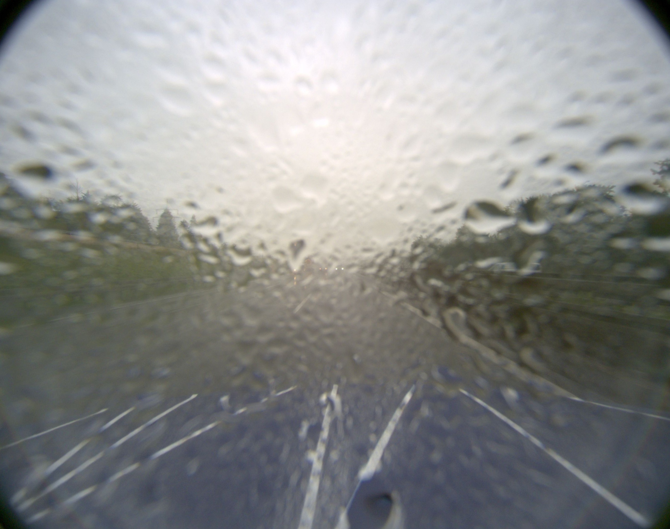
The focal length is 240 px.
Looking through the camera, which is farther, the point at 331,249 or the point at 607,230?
the point at 607,230

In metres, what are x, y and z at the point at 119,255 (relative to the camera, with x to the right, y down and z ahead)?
(-19.12, -1.03, 20.78)

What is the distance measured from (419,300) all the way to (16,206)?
96433mm

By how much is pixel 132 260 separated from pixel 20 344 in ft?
64.8

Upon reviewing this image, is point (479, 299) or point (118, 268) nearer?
point (479, 299)

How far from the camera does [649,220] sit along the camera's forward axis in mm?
22063

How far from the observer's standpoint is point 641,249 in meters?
21.7

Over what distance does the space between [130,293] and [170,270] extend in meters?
9.91

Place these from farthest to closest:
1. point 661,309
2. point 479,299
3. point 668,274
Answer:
point 668,274, point 479,299, point 661,309

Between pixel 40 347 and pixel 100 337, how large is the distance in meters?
0.93

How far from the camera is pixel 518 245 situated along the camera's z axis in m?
35.9

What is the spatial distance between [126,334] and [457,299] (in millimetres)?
9955

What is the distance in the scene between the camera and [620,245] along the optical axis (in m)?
24.2

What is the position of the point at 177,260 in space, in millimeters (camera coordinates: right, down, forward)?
(-18206, -725, 26985)

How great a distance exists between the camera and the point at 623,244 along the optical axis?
77.8ft

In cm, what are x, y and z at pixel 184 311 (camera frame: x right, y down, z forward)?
(-574, 169, 892)

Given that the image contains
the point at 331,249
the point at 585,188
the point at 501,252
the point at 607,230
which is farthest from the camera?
the point at 501,252

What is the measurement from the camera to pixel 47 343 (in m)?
5.31

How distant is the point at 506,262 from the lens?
132ft

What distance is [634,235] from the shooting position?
23.1 meters

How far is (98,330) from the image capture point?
649 cm

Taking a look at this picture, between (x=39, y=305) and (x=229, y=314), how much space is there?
8415 mm

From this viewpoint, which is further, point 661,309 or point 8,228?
point 8,228
